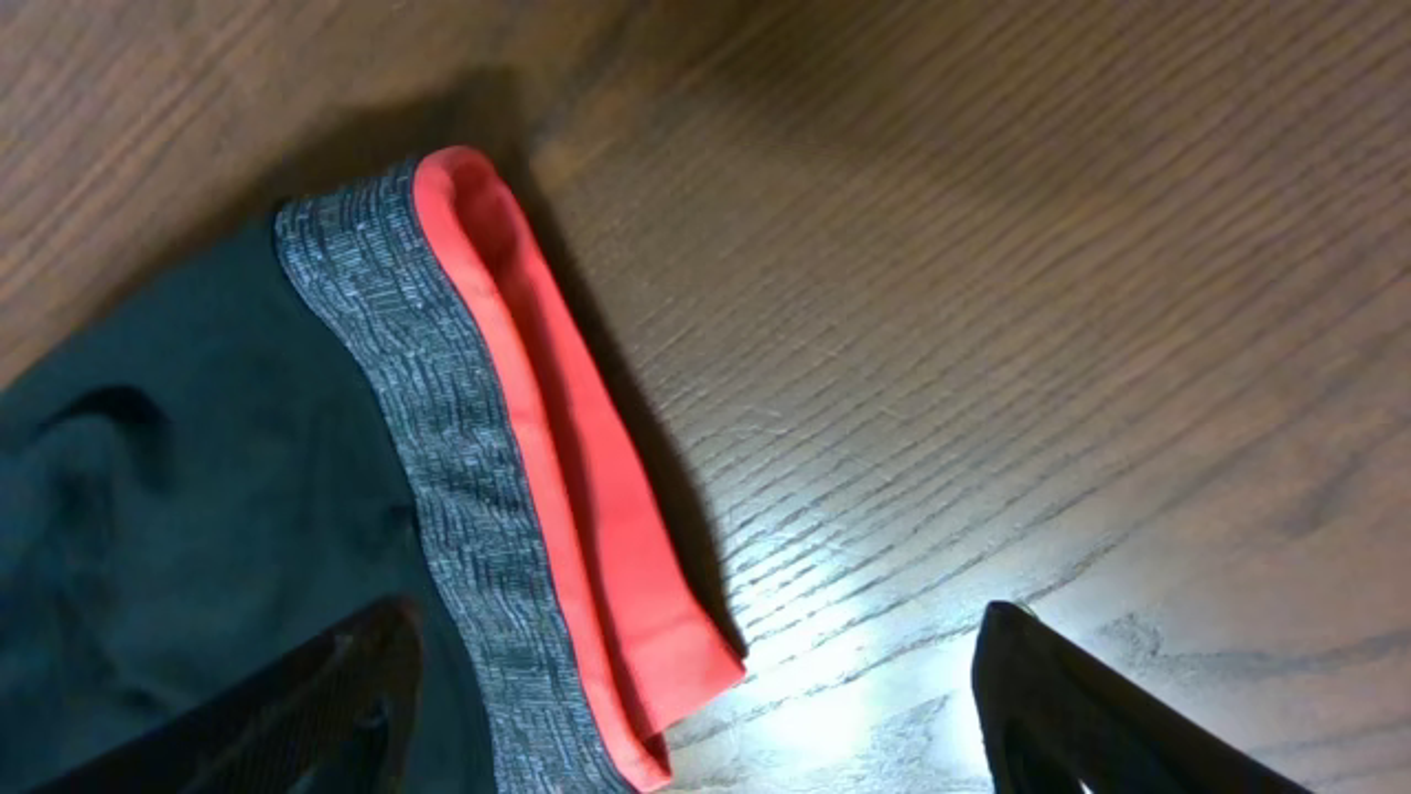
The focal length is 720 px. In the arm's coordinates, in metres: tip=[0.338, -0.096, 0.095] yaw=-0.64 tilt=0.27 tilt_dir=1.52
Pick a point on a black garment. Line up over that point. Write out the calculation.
Black garment: pixel (208, 519)
Going straight down, the gripper lands at: (760, 444)
Error right in the image ~ -0.175 m
Error up in the image ~ -0.032 m
Image right, in the arm's axes = (cos(yaw), sin(yaw)) = (cos(-0.64), sin(-0.64)) = (0.802, -0.597)
Image up, in the arm's axes = (-sin(yaw), cos(yaw)) = (0.597, 0.802)
Move = error right * image right + error up * image up = -0.175 * (0.802, -0.597) + (-0.032) * (0.597, 0.802) = (-0.159, 0.079) m
New position = tip + move = (0.338, -0.096) + (-0.159, 0.079) = (0.179, -0.017) m
Length of the move = sqrt((-0.159)**2 + 0.079**2) = 0.178 m
Lined up to begin with (within 0.02 m)? 0.178 >= 0.02, so no
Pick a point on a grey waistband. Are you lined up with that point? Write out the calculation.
Grey waistband: pixel (369, 279)
Going straight down, the gripper lands at: (760, 444)
Error right in the image ~ -0.098 m
Error up in the image ~ 0.045 m
Image right, in the arm's axes = (cos(yaw), sin(yaw)) = (cos(-0.64), sin(-0.64)) = (0.802, -0.597)
Image up, in the arm's axes = (-sin(yaw), cos(yaw)) = (0.597, 0.802)
Move = error right * image right + error up * image up = -0.098 * (0.802, -0.597) + 0.045 * (0.597, 0.802) = (-0.052, 0.095) m
New position = tip + move = (0.338, -0.096) + (-0.052, 0.095) = (0.286, -0.001) m
Length of the move = sqrt((-0.052)**2 + 0.095**2) = 0.108 m
Lined up (within 0.02 m)? 0.108 >= 0.02, so no
